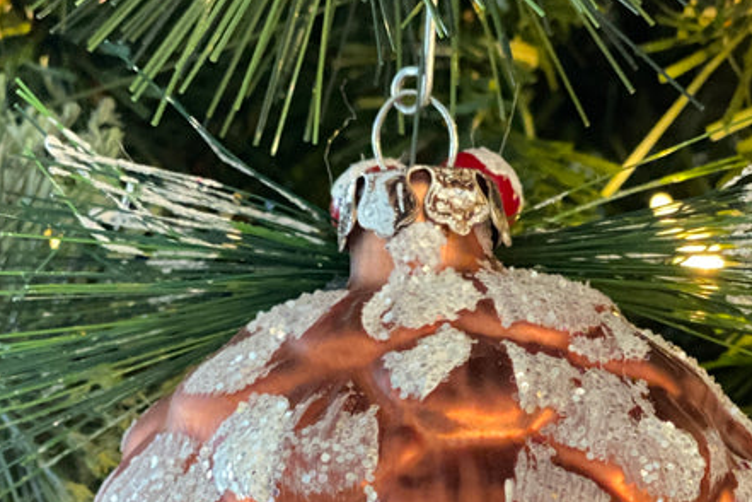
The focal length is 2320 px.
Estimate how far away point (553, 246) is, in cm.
27.1
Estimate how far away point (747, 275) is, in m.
0.27
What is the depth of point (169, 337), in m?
0.27
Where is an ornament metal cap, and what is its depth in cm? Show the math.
Position in the image: (423, 181)
Edge pixels: (340, 175), (519, 188)
Span in the image = √((519 - 340)² + (188 - 175)²) = 179 px
Physical span ≈ 1.9 cm
Distance = focal length · physical span / span in the image = 2320 · 1.9 / 179 = 24.6 cm
